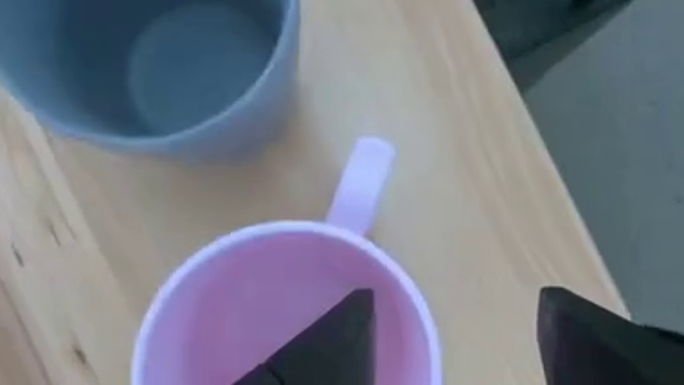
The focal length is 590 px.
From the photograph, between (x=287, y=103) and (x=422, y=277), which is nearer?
(x=287, y=103)

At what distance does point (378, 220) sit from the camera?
0.26 m

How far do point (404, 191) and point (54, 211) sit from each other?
0.858ft

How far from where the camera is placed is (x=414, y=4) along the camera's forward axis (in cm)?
26.6

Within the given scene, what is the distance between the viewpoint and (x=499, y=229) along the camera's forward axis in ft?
0.84

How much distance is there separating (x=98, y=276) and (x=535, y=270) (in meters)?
0.29

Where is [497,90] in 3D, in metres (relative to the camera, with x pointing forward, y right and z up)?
(0.262, 0.072, 0.046)

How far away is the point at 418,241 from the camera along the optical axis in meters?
0.26

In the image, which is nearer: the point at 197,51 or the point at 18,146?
the point at 197,51

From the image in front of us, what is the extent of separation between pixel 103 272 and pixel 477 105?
0.903 ft

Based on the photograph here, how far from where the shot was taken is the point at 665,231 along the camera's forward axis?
125.7cm

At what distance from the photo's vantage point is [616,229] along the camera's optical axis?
1257 mm

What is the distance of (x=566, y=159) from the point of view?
4.182 feet

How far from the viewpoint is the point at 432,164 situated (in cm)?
26.0

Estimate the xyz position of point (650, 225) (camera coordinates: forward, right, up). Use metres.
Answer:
(1.258, 0.702, -0.075)

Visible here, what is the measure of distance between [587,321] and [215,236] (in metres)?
0.20

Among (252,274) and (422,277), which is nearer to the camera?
(252,274)
